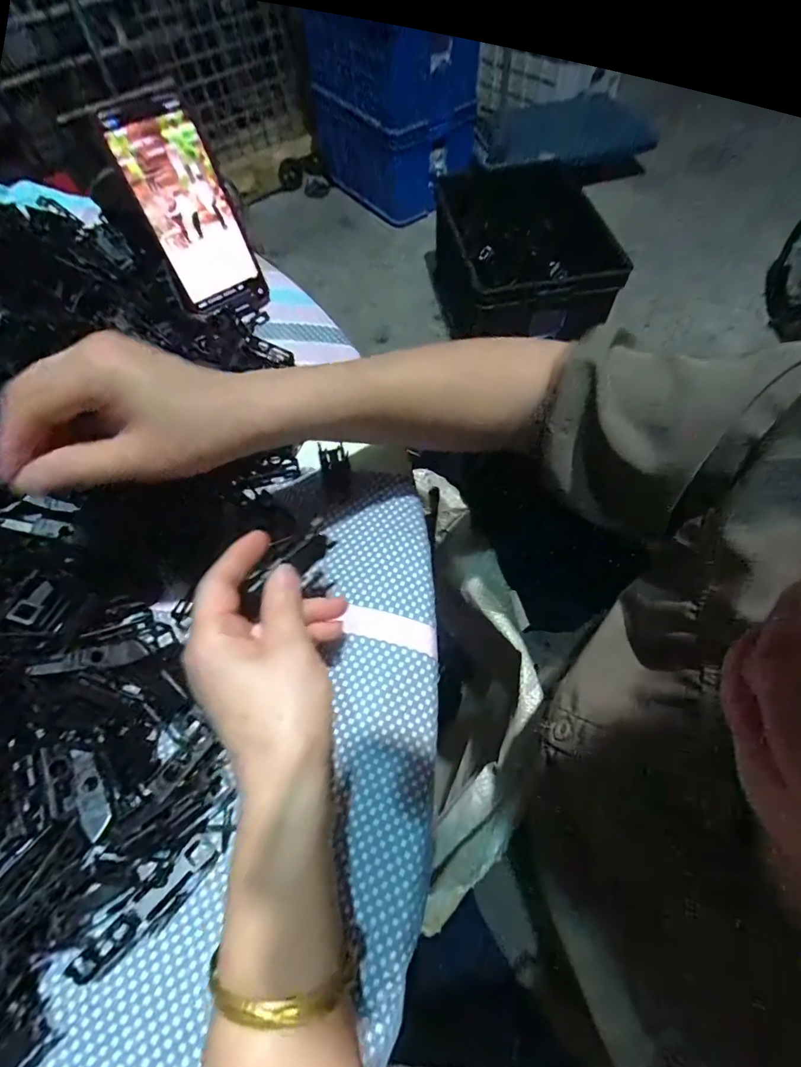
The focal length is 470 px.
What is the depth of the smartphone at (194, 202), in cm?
39.9
